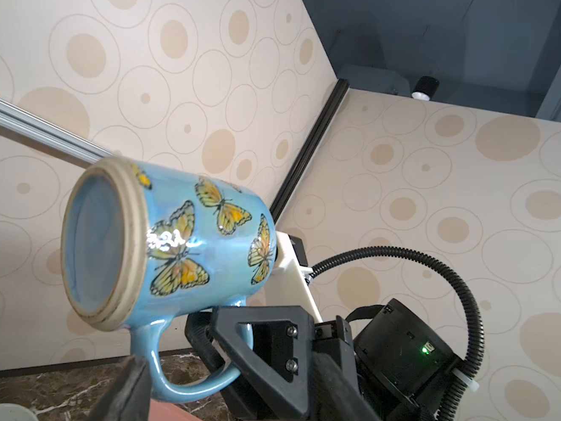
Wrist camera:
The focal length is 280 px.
> Distance from camera: which is greater, point (67, 339) or point (533, 278)?
point (533, 278)
> Is point (520, 359) less than 0.48 metres out from the lens? (yes/no)
no
> What's the distance from my viewpoint to point (12, 111)? (Unit: meters) Just the number.
0.328
> Q: distance between point (381, 165) and point (533, 278)? (Unit: meters) Just the number.
0.375
